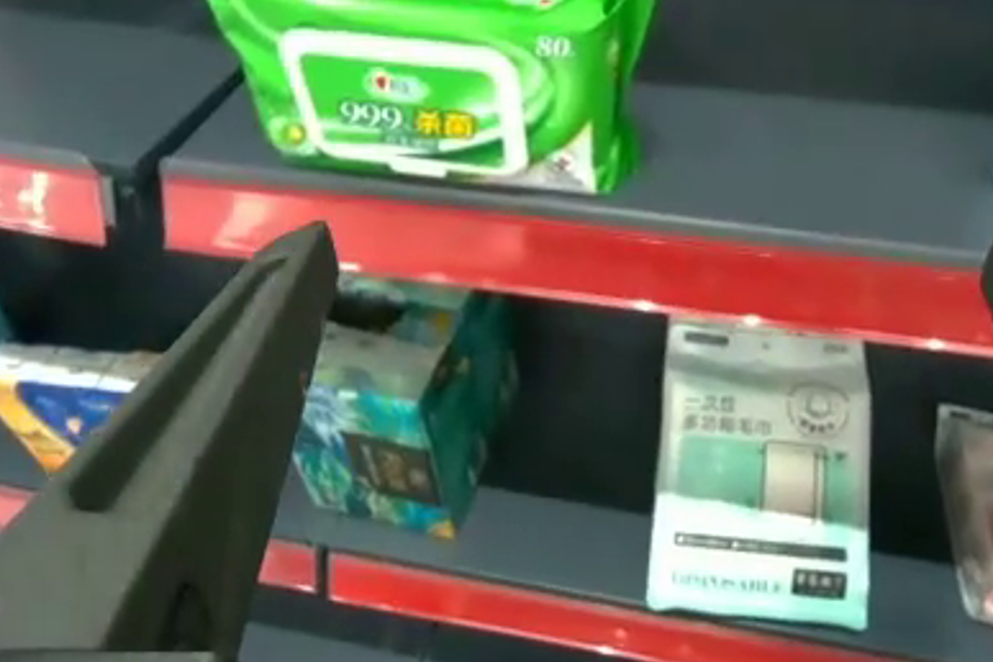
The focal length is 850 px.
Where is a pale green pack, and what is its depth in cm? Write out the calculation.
Pixel: (758, 460)
Opposite edges: (656, 464), (868, 483)
Apparent size = sqrt((868 - 656)**2 + (483 - 464)**2) = 213 px
Real size ~ 17.3 cm
Depth = focal length * real size / apparent size = 850 * 17.3 / 213 = 69.0 cm
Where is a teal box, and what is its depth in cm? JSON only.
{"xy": [398, 411], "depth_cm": 61.7}
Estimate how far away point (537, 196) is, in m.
0.426
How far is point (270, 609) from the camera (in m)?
1.066
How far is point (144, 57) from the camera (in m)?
0.546
